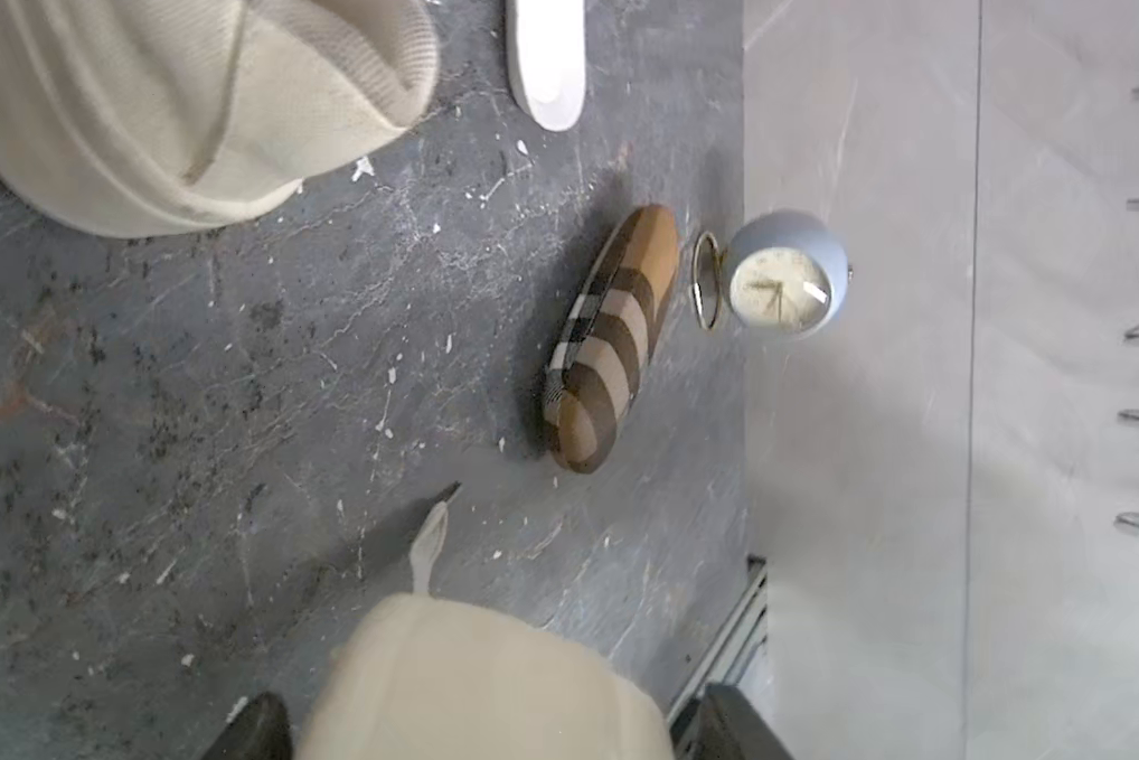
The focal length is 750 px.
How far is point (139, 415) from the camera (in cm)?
19.8
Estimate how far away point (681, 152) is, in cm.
53.9
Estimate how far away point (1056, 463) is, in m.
0.623
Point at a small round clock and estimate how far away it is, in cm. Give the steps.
Location: (777, 273)
Endpoints: (770, 213), (770, 334)
Apparent span = 334 − 213 = 121 px
Physical span ≈ 8.5 cm
Distance = focal length × physical span / apparent span = 750 × 8.5 / 121 = 52.7 cm
